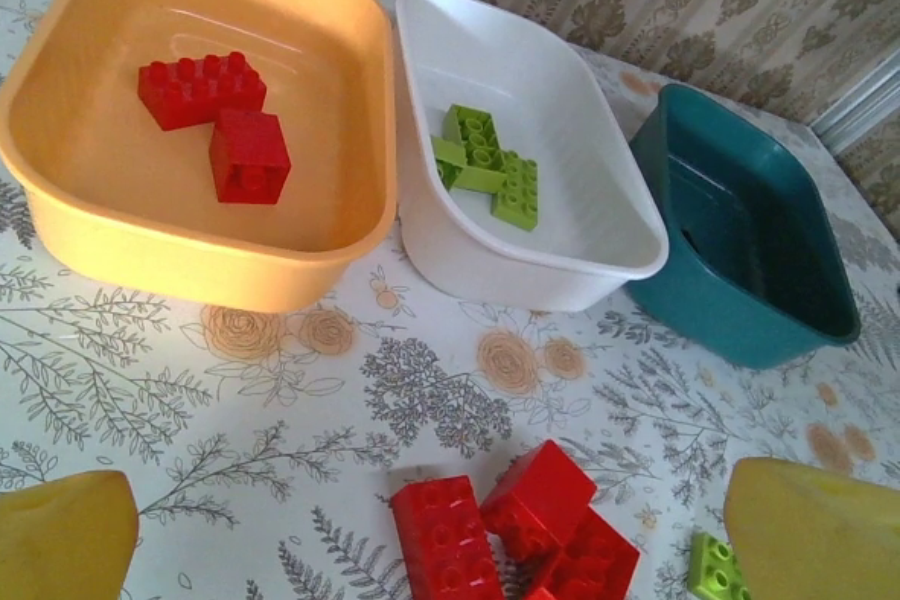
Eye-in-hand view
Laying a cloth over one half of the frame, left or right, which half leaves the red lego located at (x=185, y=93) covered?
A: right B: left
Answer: B
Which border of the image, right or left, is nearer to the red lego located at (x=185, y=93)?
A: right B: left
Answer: B
